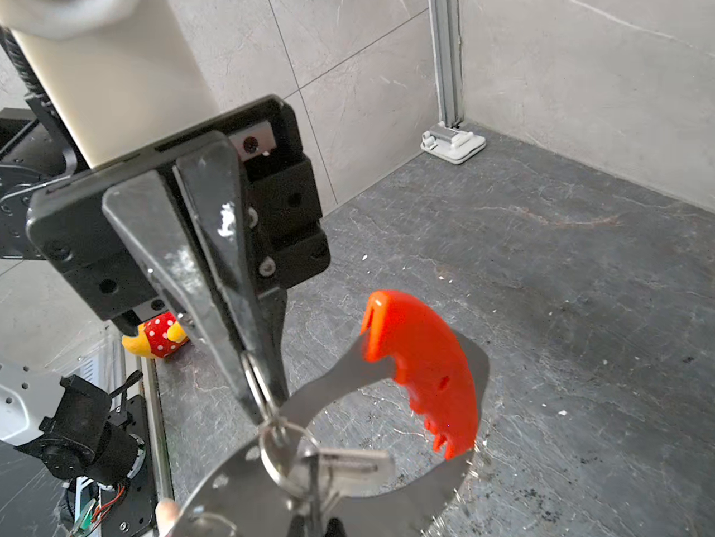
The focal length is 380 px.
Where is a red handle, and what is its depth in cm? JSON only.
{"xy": [408, 334], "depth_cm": 10.7}
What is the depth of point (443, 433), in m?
0.128
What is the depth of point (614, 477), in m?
0.320
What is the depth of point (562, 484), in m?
0.330
